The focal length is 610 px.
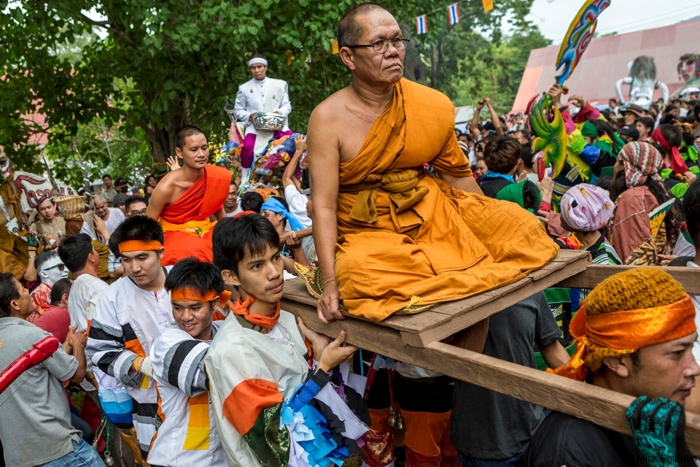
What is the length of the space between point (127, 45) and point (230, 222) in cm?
928

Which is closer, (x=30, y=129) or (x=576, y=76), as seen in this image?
(x=30, y=129)

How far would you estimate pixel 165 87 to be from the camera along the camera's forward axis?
9609 millimetres

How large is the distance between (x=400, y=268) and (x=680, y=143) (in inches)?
216

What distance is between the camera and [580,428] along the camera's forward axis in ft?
5.78

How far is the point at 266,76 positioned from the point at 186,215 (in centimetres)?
500

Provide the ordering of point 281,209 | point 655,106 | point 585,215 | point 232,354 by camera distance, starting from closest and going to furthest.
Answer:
point 232,354
point 585,215
point 281,209
point 655,106

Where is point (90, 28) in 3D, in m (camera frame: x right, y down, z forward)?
(-4.48, -3.55, 10.51)

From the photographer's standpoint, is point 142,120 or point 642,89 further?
point 642,89

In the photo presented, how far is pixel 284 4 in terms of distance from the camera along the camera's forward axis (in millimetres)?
9555

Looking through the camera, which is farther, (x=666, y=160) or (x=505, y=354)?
(x=666, y=160)

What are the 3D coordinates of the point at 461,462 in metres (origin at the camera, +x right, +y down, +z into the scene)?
(0.53, 1.08, 2.86)

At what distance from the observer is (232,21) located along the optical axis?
8680 mm

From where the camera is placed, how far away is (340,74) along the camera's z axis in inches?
462

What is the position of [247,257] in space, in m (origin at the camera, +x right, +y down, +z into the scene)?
(-0.46, 0.11, 2.72)

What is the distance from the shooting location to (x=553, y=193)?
246 inches

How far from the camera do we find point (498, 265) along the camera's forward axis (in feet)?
8.18

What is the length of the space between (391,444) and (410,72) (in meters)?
23.2

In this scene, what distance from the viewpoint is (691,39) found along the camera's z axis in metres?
22.9

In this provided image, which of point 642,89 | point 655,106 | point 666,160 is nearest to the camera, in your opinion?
point 666,160

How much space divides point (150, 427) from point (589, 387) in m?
2.54

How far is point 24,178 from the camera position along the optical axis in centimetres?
784

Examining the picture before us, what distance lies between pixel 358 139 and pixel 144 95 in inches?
366
